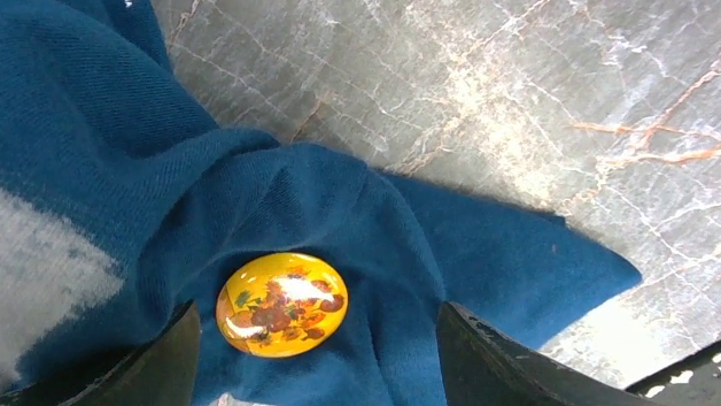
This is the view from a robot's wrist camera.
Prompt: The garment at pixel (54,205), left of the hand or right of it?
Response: left

